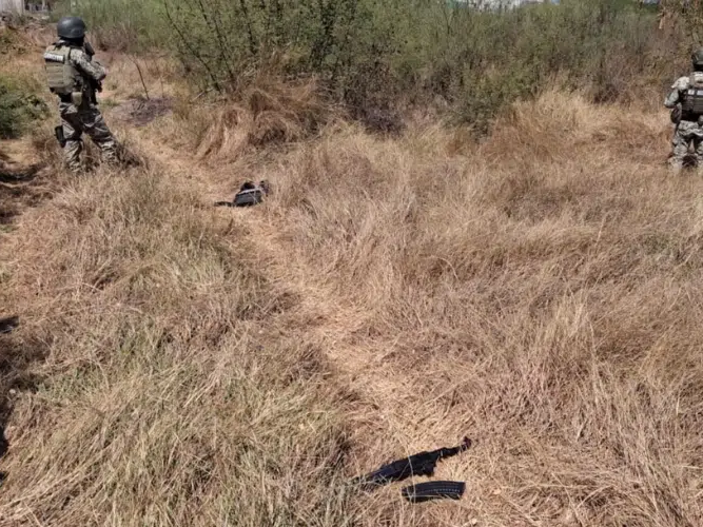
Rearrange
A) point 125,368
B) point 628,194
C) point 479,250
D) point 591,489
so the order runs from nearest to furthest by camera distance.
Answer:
point 591,489
point 125,368
point 479,250
point 628,194

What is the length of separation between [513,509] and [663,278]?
1.84 metres

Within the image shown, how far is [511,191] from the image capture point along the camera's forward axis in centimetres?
465

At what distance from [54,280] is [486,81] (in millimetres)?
5584

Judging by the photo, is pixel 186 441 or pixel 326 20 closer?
pixel 186 441

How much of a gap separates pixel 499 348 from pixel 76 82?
4.66m

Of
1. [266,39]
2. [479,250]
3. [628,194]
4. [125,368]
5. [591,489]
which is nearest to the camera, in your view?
[591,489]

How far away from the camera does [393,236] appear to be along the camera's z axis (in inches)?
153

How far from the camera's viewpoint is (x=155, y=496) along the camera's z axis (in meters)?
1.94

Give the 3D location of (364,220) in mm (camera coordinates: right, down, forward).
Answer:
(97, -316, 4122)

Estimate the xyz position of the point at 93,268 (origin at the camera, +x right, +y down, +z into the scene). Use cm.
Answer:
(-163, 3, 363)

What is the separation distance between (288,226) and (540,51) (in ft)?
17.7

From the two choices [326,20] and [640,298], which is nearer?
[640,298]

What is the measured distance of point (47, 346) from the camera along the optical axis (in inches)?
114

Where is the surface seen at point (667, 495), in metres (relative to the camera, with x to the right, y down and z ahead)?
(1.11, 0.81, 1.89)

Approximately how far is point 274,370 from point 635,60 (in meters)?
8.21

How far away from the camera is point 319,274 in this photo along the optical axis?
153 inches

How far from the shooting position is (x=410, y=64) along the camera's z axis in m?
7.95

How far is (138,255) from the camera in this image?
3.79 metres

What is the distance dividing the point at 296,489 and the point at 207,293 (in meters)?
1.60

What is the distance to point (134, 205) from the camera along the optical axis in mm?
4337

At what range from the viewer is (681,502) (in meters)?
1.85

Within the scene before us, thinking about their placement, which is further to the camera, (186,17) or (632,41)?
(632,41)
